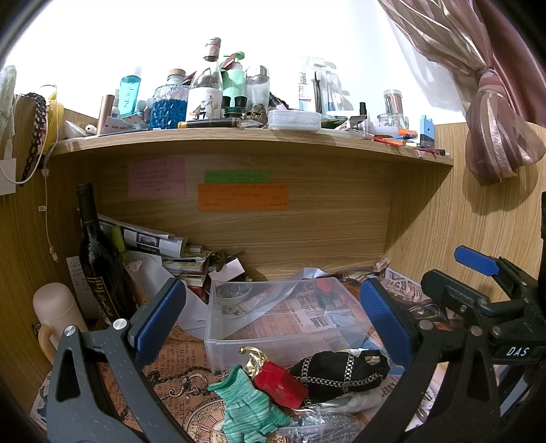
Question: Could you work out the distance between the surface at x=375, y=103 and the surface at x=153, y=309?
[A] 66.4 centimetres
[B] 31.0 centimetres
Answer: [A]

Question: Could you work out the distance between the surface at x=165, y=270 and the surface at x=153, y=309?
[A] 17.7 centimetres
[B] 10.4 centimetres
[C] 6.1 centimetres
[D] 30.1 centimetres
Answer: [D]

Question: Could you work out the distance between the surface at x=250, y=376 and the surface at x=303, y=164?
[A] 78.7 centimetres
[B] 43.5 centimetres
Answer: [B]

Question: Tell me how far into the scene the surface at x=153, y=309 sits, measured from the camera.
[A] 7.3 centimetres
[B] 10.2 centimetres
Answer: [A]

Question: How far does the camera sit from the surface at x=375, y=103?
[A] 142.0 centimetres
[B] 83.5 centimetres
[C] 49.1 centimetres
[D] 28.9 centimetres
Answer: [C]

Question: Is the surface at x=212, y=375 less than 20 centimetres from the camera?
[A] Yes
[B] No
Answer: [B]

